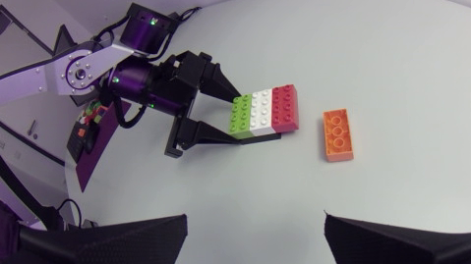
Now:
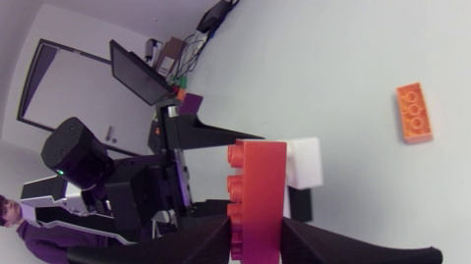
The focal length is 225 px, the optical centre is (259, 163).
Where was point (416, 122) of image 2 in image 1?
[338, 142]
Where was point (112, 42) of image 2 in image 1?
[63, 27]
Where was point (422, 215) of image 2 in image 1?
hidden
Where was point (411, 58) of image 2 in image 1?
[341, 90]
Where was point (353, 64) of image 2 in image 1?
hidden
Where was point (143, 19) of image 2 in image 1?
[94, 14]
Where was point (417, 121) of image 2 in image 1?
[339, 141]
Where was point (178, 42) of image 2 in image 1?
hidden
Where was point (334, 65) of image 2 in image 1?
[267, 89]
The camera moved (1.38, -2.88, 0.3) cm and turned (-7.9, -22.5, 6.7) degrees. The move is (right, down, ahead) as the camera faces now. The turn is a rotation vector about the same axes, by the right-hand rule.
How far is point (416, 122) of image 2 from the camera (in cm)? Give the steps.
Match in image 1: (338, 142)
Lens distortion: too large to triangulate
Depth ~ 18.9 cm
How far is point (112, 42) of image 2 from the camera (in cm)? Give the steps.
Match in image 1: (63, 27)
Lens distortion: too large to triangulate
Depth ~ 66.5 cm
